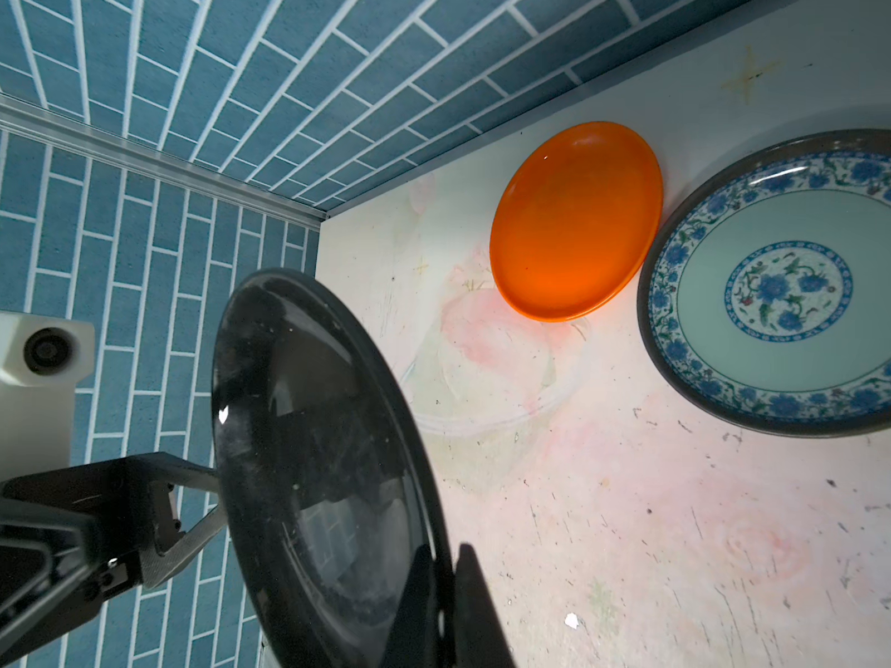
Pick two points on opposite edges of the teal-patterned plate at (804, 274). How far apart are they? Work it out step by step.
Physical span: about 15.0 cm
Opposite edges: (801, 138), (801, 435)
Span in the image = 435 - 138 = 297 px
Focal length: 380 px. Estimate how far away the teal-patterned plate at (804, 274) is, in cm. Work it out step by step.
Depth = focal length * physical span / span in the image = 380 * 15.0 / 297 = 19.2 cm
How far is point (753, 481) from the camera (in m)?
0.220
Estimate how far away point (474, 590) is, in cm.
7.6
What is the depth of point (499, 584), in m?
0.346
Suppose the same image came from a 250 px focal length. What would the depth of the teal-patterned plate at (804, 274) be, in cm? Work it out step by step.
Depth = focal length * physical span / span in the image = 250 * 15.0 / 297 = 12.6 cm
